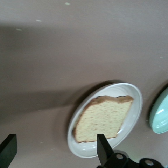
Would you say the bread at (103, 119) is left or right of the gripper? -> right
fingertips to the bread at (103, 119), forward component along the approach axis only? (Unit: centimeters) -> 13.2
